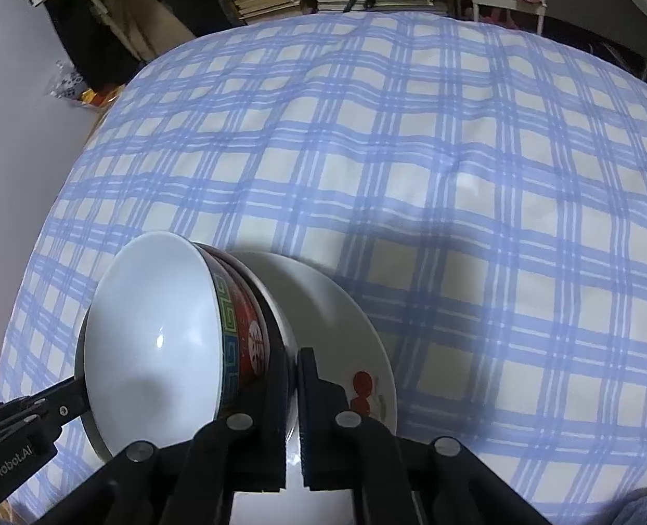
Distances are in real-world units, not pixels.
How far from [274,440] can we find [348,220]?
0.160 meters

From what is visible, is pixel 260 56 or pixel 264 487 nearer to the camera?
pixel 264 487

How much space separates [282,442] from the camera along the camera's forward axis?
0.232 feet

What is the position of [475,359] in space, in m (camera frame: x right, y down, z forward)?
(0.089, 0.055, 0.165)

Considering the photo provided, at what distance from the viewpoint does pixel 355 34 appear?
28.2cm

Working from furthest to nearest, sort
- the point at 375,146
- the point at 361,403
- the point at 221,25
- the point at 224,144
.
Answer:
the point at 221,25 > the point at 224,144 > the point at 375,146 > the point at 361,403

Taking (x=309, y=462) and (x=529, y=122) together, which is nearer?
(x=309, y=462)

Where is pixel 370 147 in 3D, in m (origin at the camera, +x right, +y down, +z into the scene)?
(0.036, -0.086, 0.227)

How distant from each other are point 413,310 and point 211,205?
0.560ft

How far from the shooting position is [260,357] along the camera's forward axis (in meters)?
0.112

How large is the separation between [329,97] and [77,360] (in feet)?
0.879

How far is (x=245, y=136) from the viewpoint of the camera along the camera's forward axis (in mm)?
262

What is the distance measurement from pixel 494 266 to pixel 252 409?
0.536 ft

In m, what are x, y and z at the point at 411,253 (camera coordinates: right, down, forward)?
(0.054, -0.006, 0.193)

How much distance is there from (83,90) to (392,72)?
1.070 m

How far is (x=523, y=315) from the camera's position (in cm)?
16.6

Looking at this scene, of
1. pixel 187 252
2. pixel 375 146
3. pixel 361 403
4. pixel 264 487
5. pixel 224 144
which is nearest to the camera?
pixel 264 487

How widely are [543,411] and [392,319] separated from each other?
0.115 metres

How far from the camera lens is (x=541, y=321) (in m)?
0.162

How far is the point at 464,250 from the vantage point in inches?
7.28

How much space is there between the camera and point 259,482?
6.0cm

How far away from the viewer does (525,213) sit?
0.182 metres

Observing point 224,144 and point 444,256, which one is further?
point 224,144
